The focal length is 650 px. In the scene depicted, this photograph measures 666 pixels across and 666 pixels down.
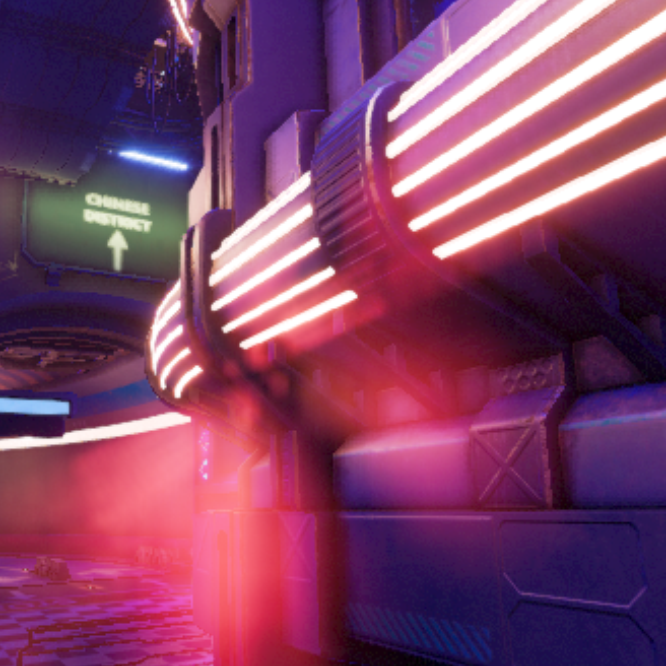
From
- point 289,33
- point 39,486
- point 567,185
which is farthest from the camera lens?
point 39,486

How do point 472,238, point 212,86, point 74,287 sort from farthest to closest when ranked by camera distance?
point 74,287 → point 212,86 → point 472,238

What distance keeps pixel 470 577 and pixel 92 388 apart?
40.3m

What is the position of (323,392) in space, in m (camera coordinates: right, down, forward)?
(-0.07, 0.37, 3.91)

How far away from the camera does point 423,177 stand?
249 centimetres

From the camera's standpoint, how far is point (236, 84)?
4.60 m

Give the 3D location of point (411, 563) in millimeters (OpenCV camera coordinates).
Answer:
(355, 1101, 3082)

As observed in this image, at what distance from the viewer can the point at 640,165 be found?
6.76 feet

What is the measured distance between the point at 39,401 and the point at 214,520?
2110 centimetres

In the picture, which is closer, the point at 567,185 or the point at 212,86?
the point at 567,185

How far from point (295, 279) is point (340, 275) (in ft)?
1.40

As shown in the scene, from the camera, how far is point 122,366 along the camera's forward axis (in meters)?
35.6

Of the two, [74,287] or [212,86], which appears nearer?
[212,86]

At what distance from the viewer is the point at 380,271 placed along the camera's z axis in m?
2.75

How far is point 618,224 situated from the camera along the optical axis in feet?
7.67

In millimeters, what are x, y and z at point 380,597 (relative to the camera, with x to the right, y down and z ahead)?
(224, 1335, 3224)

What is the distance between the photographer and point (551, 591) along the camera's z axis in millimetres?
2483

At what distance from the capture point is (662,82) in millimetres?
1865

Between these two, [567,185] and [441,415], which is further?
[441,415]

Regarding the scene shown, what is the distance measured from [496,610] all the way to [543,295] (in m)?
1.30

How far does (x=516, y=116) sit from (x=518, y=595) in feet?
5.78

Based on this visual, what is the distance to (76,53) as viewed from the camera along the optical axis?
17.8 metres

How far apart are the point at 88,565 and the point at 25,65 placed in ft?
87.8
